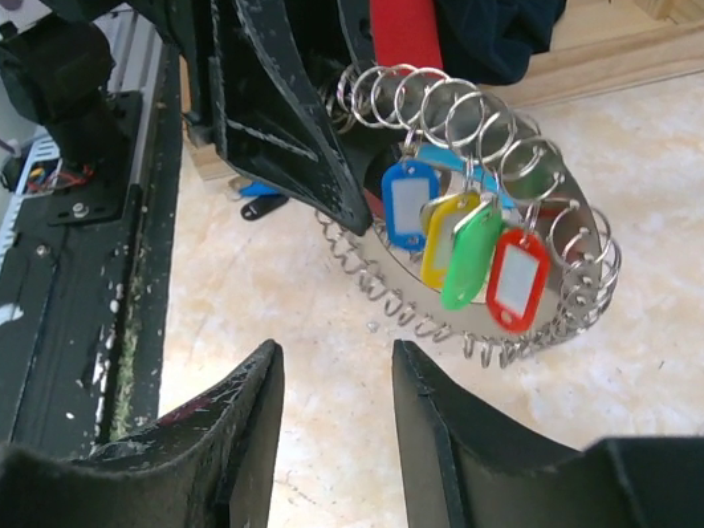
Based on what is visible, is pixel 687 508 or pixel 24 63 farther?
pixel 24 63

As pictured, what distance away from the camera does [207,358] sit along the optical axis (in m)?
0.395

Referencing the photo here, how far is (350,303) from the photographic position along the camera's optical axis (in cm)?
41.4

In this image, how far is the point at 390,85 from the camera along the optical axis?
193 millimetres

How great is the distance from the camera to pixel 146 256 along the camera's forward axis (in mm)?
477

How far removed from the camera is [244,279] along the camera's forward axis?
43.8cm

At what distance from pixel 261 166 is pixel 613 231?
1.059 ft

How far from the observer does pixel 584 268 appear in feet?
0.596

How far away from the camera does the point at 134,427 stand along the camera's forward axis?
0.382 meters

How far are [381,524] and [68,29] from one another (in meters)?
0.451

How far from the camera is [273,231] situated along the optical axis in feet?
1.533

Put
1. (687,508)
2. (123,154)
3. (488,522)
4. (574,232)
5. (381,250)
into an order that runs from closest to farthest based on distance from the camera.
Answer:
(687,508)
(488,522)
(574,232)
(381,250)
(123,154)

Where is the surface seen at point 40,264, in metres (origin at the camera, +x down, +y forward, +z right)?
(0.001, 0.461, -0.278)

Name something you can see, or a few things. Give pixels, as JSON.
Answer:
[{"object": "keyring", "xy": [517, 280]}]

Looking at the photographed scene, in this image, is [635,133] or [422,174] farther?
[635,133]

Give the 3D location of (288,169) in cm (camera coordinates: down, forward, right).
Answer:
(-4.3, 23.7, -2.9)

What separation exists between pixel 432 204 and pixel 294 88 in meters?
0.071

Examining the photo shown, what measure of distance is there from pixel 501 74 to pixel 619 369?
10.00 inches
